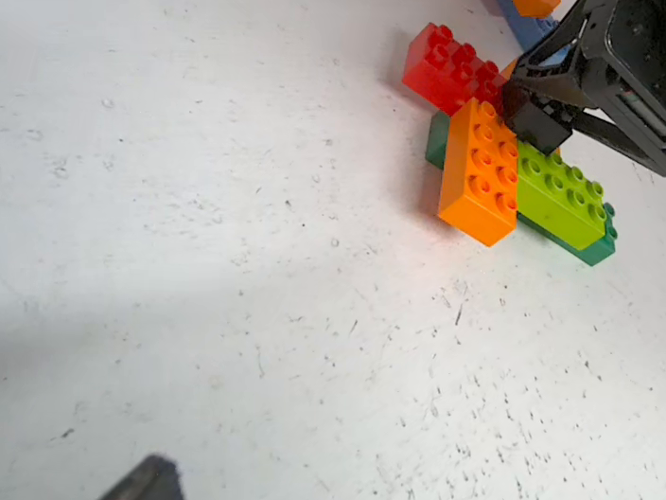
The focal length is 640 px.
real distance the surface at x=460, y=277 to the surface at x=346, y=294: 0.066 m
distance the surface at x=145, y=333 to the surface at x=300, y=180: 0.087 m
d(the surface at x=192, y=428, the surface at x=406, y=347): 0.089 m
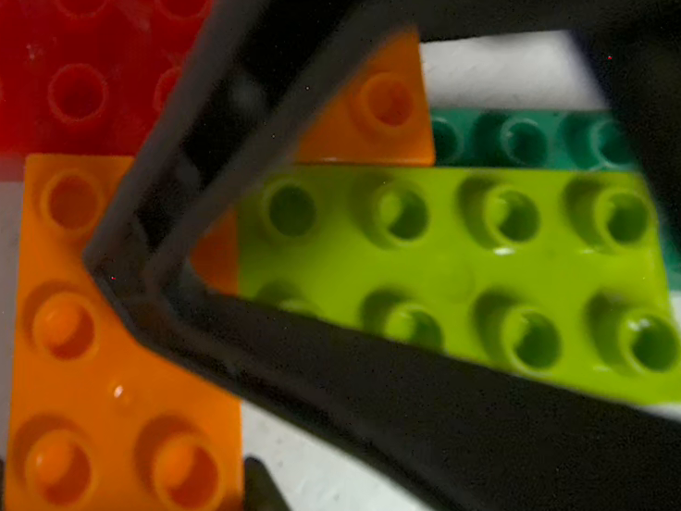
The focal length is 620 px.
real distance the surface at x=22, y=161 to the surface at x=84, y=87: 0.015 m
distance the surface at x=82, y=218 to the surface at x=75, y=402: 0.023 m
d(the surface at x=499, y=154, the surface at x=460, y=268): 0.035 m
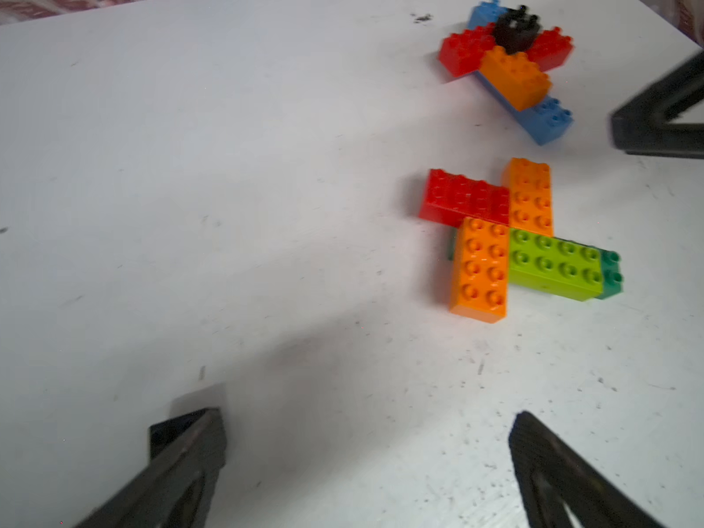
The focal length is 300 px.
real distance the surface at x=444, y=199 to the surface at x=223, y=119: 0.222 m
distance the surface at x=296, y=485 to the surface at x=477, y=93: 0.370 m
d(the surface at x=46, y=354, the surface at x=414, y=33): 0.448 m
